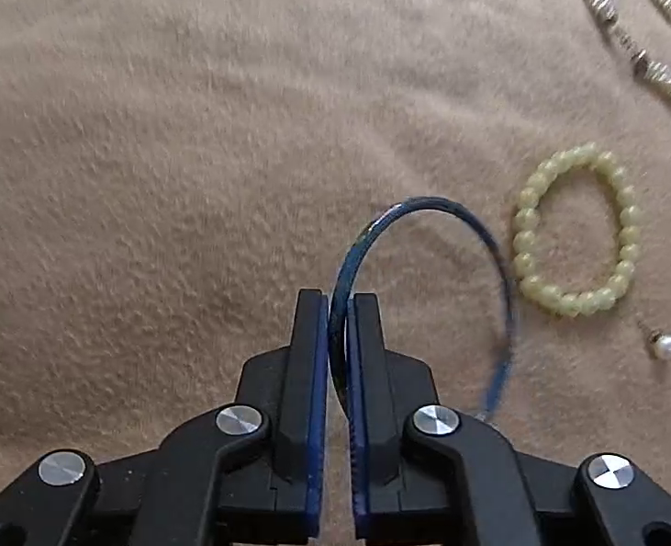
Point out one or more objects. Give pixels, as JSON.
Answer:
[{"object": "blue bangle", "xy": [463, 214]}]

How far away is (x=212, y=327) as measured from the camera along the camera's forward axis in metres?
0.159

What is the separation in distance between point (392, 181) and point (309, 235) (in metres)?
0.033

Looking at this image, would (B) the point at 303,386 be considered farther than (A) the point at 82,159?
No

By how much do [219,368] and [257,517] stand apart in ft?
0.275

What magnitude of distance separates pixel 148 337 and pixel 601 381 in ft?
0.471

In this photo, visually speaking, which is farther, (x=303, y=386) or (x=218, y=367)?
(x=218, y=367)

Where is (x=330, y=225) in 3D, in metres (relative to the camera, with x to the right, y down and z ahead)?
(-0.001, -0.014, 0.173)

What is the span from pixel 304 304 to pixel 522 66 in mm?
147

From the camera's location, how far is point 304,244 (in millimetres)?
169

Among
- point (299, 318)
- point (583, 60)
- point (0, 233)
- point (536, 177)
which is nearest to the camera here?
point (299, 318)

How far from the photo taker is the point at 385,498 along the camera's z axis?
0.253 feet

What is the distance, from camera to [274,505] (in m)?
0.076

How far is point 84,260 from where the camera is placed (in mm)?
156

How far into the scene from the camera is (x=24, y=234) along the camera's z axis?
154mm

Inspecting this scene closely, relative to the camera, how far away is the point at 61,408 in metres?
0.144

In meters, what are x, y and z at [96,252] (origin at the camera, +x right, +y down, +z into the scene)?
(-0.070, -0.004, 0.157)

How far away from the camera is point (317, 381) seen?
0.096 meters
